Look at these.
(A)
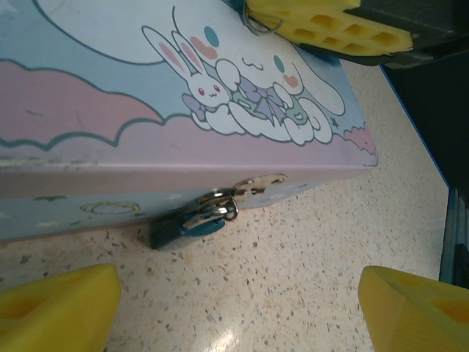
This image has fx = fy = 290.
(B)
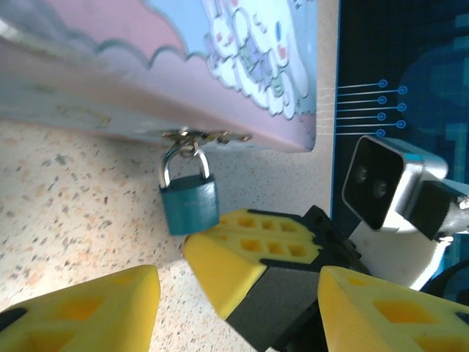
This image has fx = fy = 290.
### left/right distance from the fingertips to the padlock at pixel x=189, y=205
left by 0.021 m

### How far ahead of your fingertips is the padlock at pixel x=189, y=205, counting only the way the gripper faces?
0.037 m

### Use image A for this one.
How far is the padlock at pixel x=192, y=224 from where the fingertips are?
0.030 m

